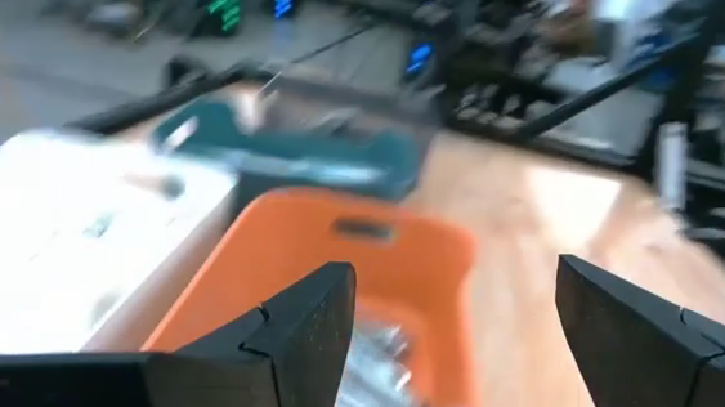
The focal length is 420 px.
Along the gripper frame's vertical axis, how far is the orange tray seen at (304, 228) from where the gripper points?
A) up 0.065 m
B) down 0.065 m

B)

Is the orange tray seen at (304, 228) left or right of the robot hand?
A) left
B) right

A)

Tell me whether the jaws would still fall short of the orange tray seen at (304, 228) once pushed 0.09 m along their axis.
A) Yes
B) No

A)

